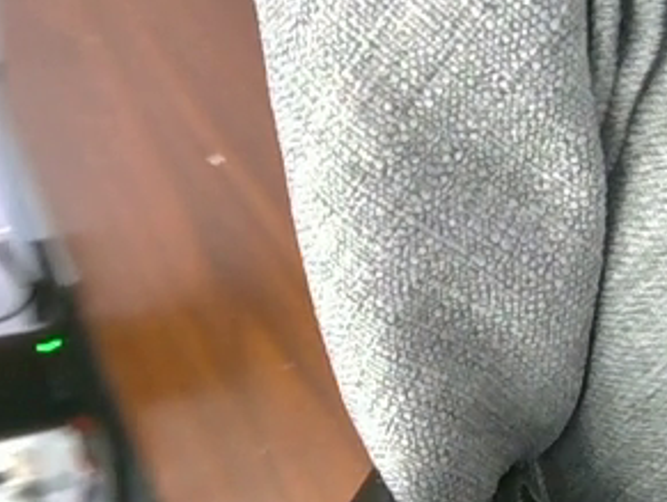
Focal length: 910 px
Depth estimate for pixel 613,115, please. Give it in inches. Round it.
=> 4 in or so.
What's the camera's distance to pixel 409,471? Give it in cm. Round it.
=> About 12 cm from the camera.
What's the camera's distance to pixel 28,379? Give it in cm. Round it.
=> Looks like 54 cm.
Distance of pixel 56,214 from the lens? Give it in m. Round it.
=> About 0.59 m from the camera.
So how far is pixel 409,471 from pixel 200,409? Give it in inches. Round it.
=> About 9 in.
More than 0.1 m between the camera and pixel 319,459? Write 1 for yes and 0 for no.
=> 1
